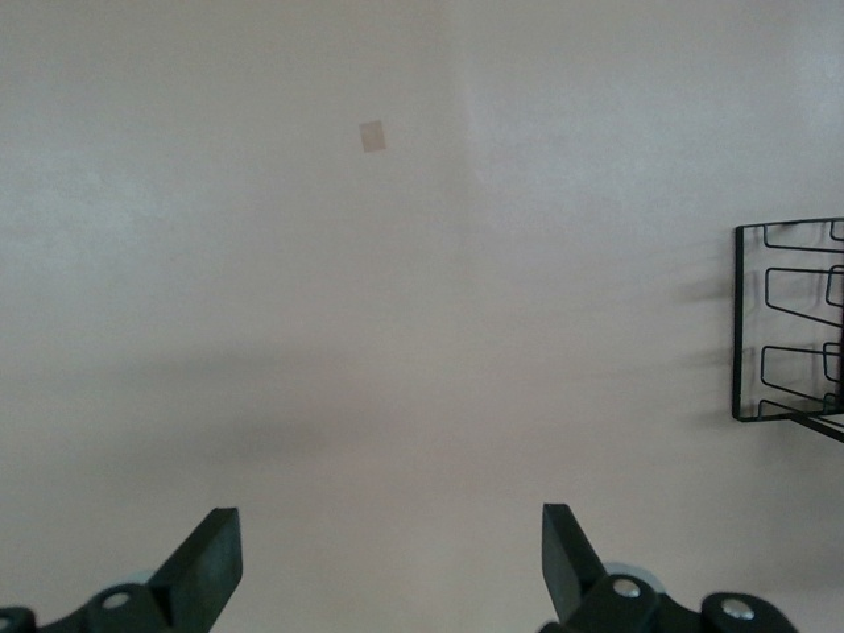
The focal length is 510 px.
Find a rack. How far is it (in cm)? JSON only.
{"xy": [789, 263], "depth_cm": 57.3}
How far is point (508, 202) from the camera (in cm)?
55.4
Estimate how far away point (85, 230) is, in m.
0.543
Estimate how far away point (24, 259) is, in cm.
54.6
